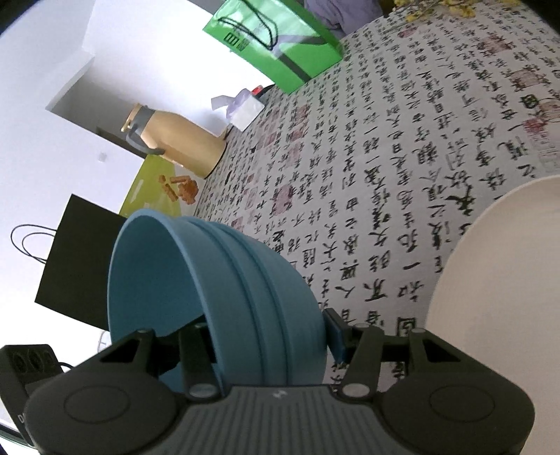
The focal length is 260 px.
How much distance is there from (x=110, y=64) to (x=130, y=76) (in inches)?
15.61

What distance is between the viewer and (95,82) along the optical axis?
8.200ft

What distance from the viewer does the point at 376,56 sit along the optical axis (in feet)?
1.203

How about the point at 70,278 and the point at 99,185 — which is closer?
the point at 70,278

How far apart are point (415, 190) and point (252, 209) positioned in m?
0.304

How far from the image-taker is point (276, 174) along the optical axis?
1.511ft

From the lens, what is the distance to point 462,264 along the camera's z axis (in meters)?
0.147

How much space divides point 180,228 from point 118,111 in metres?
4.602

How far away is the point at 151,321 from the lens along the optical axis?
17.9cm

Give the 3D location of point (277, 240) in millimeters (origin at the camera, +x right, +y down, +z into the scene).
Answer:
(-5, -19, 382)

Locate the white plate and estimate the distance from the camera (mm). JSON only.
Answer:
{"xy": [497, 280], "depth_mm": 139}

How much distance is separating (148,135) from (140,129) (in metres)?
0.037

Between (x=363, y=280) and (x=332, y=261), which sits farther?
(x=332, y=261)

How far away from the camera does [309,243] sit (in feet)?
1.075

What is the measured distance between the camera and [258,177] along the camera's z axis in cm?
50.7

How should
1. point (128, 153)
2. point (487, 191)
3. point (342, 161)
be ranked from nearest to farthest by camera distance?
point (487, 191), point (342, 161), point (128, 153)

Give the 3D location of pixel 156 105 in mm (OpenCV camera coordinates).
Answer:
(-1848, -2190, 3107)

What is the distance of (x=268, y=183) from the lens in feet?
1.536
